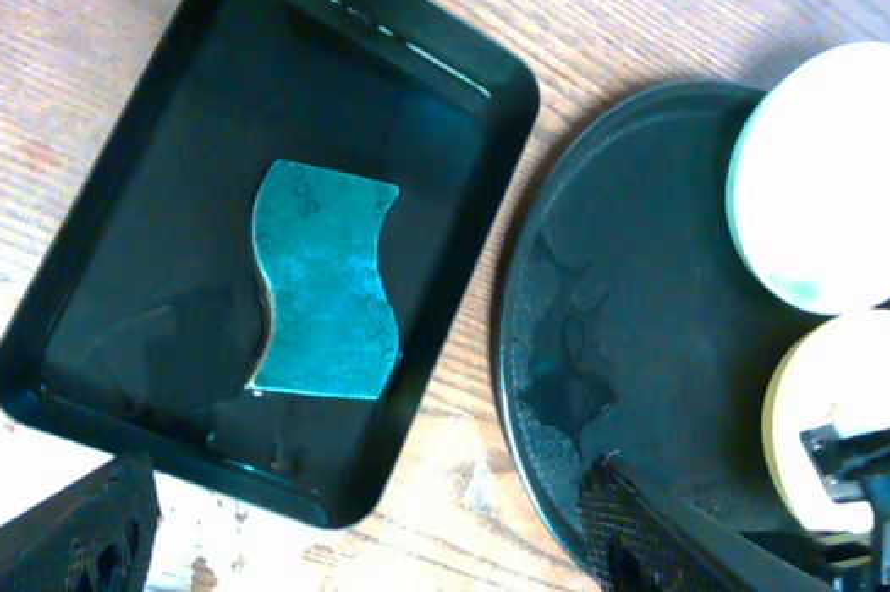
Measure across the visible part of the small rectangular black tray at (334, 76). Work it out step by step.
True size ≈ 19.7 cm
Edge pixels: (98, 158), (457, 303)
Apparent size = √((457 - 98)² + (303 - 158)²) = 387 px
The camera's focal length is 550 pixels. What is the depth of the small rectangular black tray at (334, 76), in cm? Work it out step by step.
Distance = focal length × true size / apparent size = 550 × 19.7 / 387 = 28.0 cm
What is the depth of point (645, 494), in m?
0.077
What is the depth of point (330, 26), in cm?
31.0
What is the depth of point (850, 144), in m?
0.400
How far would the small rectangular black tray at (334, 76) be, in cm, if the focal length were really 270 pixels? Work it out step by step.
Distance = focal length × true size / apparent size = 270 × 19.7 / 387 = 13.7 cm
